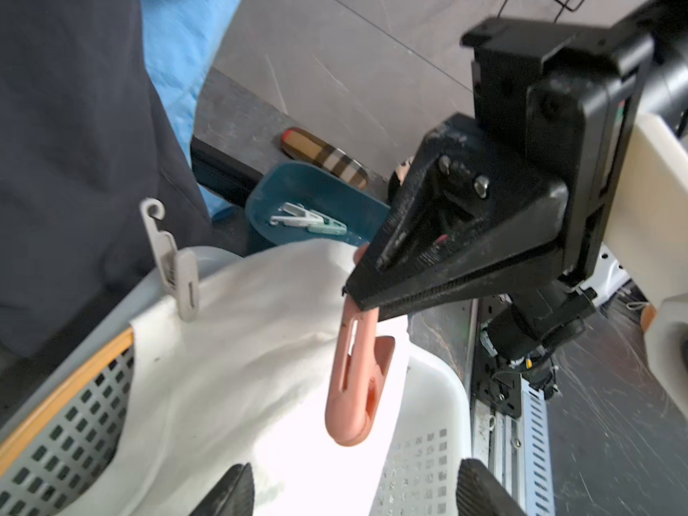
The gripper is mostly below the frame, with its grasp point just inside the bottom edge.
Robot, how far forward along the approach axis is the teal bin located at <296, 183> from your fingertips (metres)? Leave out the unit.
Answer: 0.430
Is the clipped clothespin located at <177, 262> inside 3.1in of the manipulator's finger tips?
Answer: no
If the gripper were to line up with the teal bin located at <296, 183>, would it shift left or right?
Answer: left
